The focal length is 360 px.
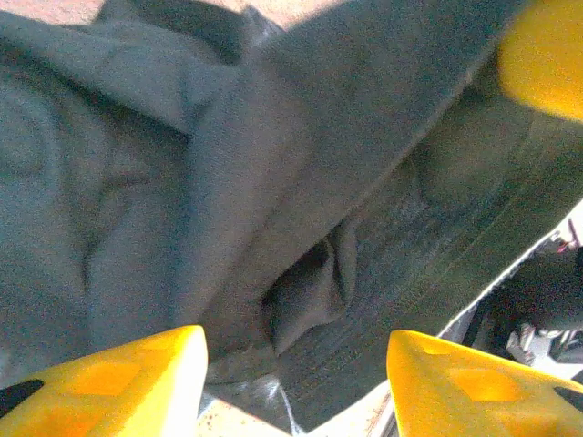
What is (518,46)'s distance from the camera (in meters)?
0.065

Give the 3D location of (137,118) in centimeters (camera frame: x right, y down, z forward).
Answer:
(-7.3, -4.7, 16.6)

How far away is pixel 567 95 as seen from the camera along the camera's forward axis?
2.40 inches

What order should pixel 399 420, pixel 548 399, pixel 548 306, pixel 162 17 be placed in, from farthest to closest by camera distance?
pixel 548 306 > pixel 162 17 > pixel 399 420 > pixel 548 399

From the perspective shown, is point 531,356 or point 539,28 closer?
point 539,28

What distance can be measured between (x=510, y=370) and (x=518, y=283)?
0.271m

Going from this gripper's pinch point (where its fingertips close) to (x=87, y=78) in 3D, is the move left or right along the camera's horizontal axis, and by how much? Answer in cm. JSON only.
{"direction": "left", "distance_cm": 8.7}

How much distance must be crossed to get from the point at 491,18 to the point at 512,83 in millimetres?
13

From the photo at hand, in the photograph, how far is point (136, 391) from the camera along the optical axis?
0.061 m

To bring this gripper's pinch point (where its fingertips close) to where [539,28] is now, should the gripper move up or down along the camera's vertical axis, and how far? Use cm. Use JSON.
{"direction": "up", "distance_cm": 6.7}

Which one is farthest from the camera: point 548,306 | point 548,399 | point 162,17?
point 548,306

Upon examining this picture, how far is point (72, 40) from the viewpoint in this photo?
15.0 cm

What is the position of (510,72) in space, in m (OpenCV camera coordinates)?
(0.042, -0.028, 0.068)

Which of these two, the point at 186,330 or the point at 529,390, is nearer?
the point at 529,390

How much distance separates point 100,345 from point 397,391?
0.109 meters

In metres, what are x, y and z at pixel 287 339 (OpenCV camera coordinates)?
(-0.002, 0.049, 0.143)

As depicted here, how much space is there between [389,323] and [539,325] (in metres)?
0.231

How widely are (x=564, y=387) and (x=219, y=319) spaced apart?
0.101 metres

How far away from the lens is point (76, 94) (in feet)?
0.519

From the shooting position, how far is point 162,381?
0.218ft

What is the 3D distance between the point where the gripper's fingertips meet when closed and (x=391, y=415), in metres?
0.175

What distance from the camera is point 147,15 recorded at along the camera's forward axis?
0.742 ft

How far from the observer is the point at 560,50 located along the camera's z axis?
5.9cm

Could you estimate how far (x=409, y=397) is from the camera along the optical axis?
78 millimetres

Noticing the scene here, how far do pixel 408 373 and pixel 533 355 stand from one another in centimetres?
29.0

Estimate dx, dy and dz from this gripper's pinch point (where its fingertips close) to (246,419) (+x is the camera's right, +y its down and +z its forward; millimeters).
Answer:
(-26, 77, 101)
